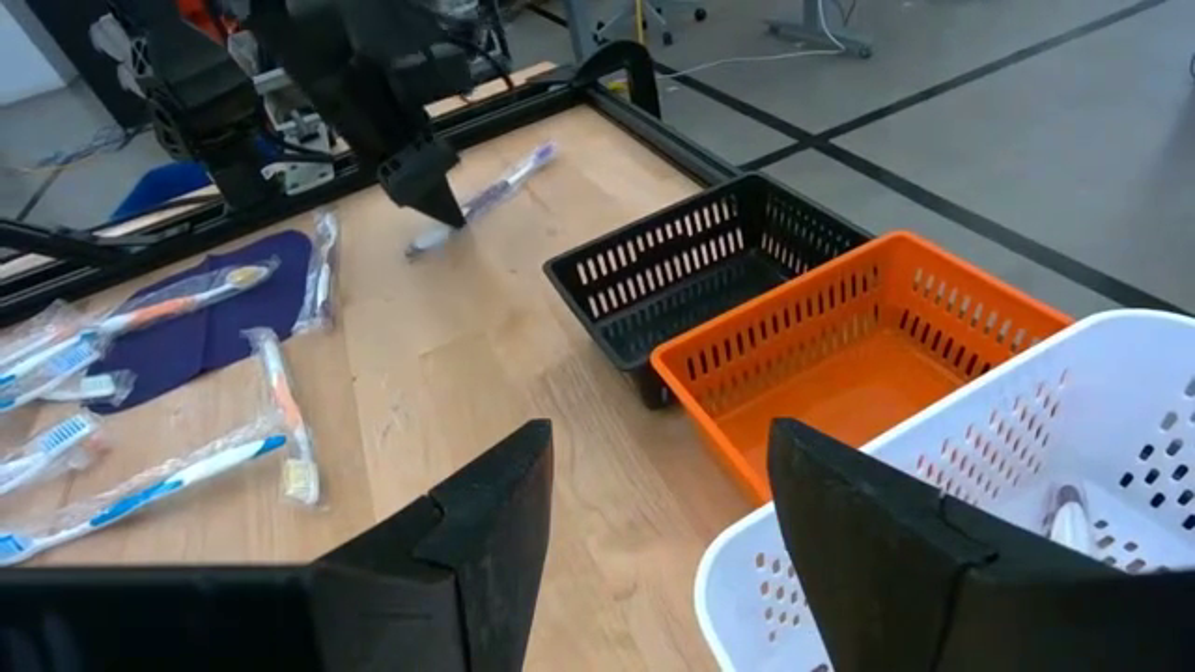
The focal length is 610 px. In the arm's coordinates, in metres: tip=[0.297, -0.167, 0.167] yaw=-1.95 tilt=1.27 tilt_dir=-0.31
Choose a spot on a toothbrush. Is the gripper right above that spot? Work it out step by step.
Toothbrush: at (200, 473)
Going straight down, the gripper lands at: (702, 644)
Offset right in the image ≈ -0.283 m
Offset up in the image ≈ 0.155 m
Image right, in the arm's axes = (cos(yaw), sin(yaw)) = (cos(-1.95), sin(-1.95)) = (-0.370, -0.929)
Image up, in the arm's axes = (-sin(yaw), cos(yaw)) = (0.929, -0.370)
Move = offset right × image right + offset up × image up = -0.283 × (-0.370, -0.929) + 0.155 × (0.929, -0.370) = (0.249, 0.206) m
Goal = tip + move = (0.297, -0.167) + (0.249, 0.206) = (0.546, 0.039) m
Distance to move = √(0.249² + 0.206²) = 0.323 m
Lined up (within 0.02 m)? 0.323 ≥ 0.02, so no
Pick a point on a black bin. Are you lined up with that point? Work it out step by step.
Black bin: at (654, 279)
Going straight down, the gripper lands at: (702, 644)
Offset right in the image ≈ -0.004 m
Offset up in the image ≈ 0.259 m
Image right, in the arm's axes = (cos(yaw), sin(yaw)) = (cos(-1.95), sin(-1.95)) = (-0.370, -0.929)
Image up, in the arm's axes = (-sin(yaw), cos(yaw)) = (0.929, -0.370)
Move = offset right × image right + offset up × image up = -0.004 × (-0.370, -0.929) + 0.259 × (0.929, -0.370) = (0.242, -0.092) m
Goal = tip + move = (0.297, -0.167) + (0.242, -0.092) = (0.539, -0.259) m
Distance to move = √(0.242² + (-0.092)²) = 0.259 m
Lined up (within 0.02 m)? 0.259 ≥ 0.02, so no
